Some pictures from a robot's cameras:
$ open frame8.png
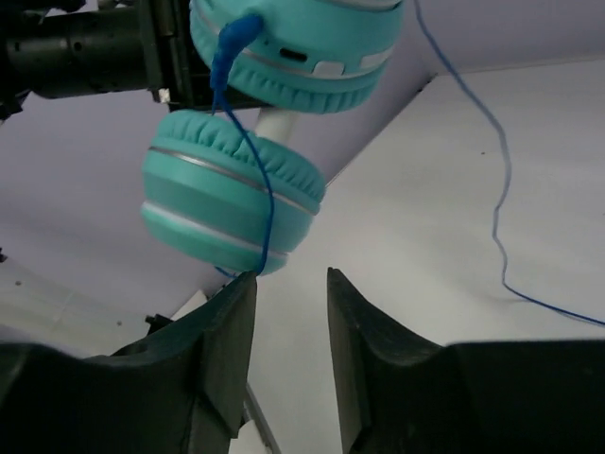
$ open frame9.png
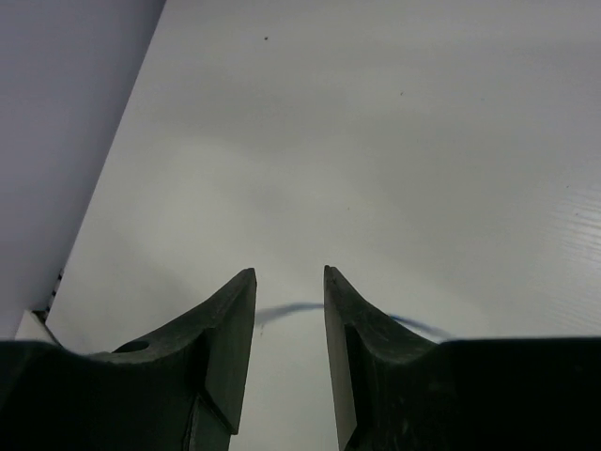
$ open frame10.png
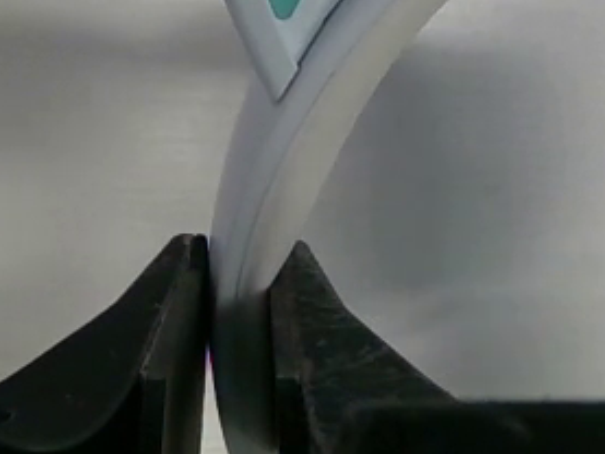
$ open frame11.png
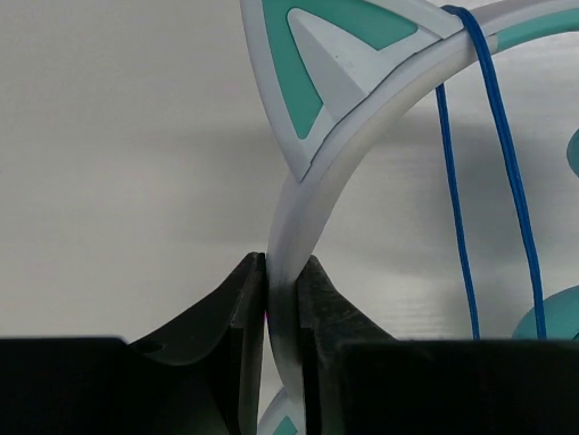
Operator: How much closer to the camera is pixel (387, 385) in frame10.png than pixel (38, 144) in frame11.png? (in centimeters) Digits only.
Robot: 19.6
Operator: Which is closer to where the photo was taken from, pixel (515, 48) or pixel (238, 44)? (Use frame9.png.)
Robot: pixel (515, 48)
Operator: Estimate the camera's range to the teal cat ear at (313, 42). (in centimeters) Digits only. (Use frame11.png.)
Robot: 10.3
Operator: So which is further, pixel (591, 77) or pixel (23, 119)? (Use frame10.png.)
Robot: pixel (591, 77)
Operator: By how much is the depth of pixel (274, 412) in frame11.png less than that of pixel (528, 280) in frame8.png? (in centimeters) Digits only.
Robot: 23.0
